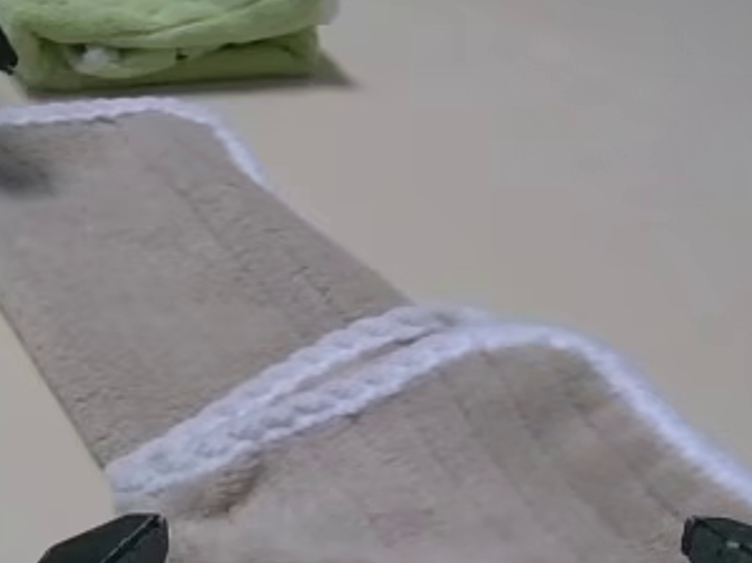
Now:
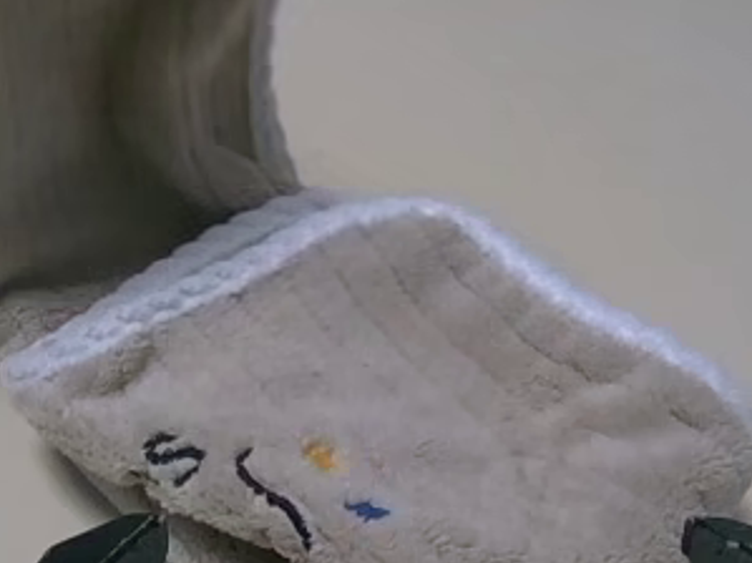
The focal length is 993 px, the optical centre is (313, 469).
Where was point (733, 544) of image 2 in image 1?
on the gripper
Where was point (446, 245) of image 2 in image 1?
[574, 380]
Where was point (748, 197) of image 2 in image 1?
out of view
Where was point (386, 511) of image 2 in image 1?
out of view
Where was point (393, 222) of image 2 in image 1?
[521, 353]
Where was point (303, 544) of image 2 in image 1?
out of view
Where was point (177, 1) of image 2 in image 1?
moved
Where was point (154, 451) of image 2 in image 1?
out of view
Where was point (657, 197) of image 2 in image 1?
out of view
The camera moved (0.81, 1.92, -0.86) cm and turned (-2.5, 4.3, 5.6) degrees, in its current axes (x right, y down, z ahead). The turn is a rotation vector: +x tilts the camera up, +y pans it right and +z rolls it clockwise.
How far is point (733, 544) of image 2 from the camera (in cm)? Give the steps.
Same point in image 1: it moves with the camera, so can't triangulate
Depth ≈ 10.5 cm
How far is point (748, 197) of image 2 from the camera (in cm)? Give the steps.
Same point in image 1: out of view, so can't triangulate
Depth ≈ 35.3 cm
